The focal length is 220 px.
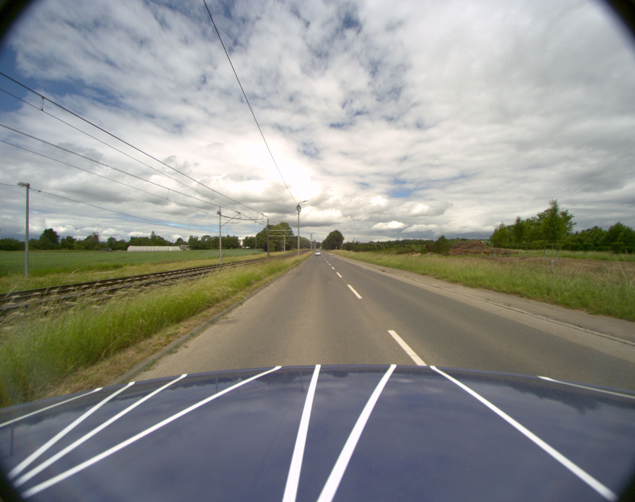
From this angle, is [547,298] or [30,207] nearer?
[547,298]

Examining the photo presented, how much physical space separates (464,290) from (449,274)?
114 inches

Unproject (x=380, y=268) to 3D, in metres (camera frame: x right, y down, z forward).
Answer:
(5.62, 1.37, 20.34)

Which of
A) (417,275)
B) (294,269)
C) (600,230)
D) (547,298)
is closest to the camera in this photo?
(547,298)

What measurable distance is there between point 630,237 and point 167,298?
67.3 meters

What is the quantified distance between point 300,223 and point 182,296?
2858 cm

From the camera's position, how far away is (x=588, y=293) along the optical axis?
23.5 ft

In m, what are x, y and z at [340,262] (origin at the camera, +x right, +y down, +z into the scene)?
(3.00, 1.26, 30.59)

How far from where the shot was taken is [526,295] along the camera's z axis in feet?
24.1

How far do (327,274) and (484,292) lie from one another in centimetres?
959

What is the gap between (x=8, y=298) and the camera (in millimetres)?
8719

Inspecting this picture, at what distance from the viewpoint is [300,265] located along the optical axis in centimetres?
2544

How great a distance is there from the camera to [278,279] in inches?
522

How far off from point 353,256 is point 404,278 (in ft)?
107

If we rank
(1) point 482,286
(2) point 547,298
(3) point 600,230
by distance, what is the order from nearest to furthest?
(2) point 547,298, (1) point 482,286, (3) point 600,230

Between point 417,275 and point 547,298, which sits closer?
point 547,298

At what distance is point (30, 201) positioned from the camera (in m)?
13.1

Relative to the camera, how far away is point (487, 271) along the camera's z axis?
11.2 m

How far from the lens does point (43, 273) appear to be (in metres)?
16.7

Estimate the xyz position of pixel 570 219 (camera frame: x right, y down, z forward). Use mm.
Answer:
(22553, -3064, 20005)

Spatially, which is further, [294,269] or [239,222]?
[239,222]

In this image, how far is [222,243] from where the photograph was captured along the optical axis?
33.1 metres

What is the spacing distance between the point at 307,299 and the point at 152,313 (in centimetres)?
461
